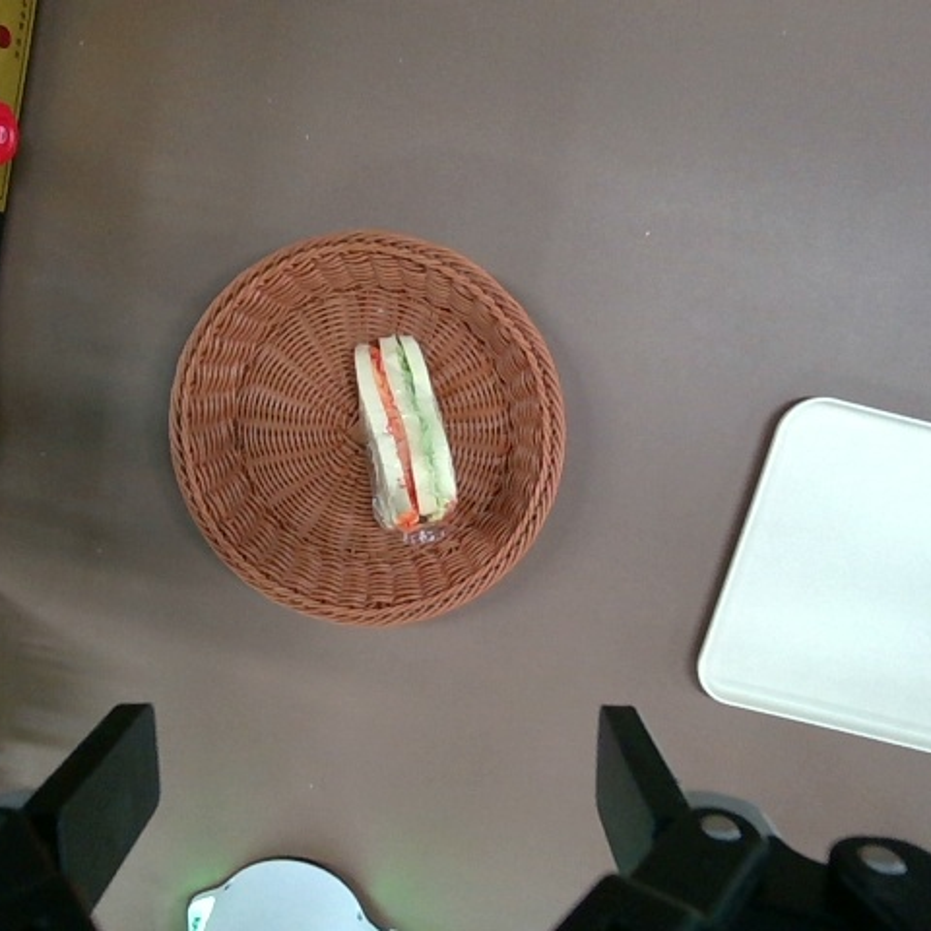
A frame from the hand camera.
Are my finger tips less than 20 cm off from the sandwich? No
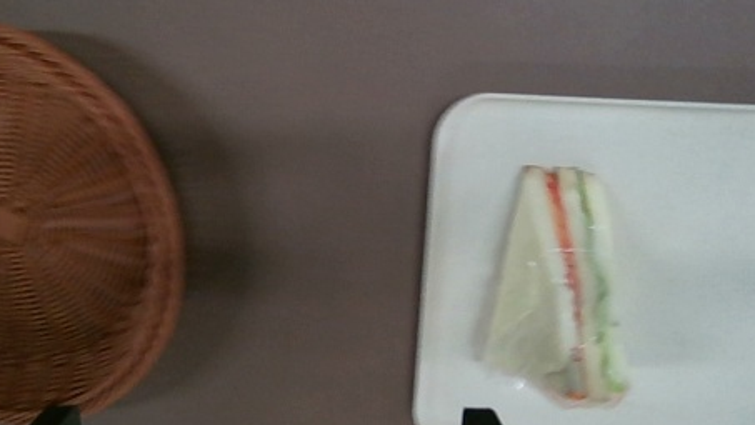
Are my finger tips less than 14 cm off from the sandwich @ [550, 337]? No
